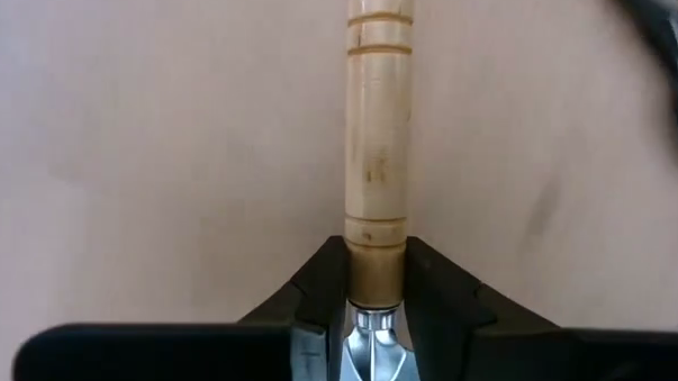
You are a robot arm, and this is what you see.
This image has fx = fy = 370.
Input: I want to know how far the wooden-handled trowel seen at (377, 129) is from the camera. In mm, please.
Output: Approximately 94mm.
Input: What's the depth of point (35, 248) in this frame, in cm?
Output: That's 13cm.
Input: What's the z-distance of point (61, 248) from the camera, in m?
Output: About 0.13m.
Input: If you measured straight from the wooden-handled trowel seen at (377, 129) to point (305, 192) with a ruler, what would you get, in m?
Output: Somewhere around 0.05m.
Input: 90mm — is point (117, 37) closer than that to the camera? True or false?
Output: false
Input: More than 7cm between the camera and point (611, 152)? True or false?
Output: true
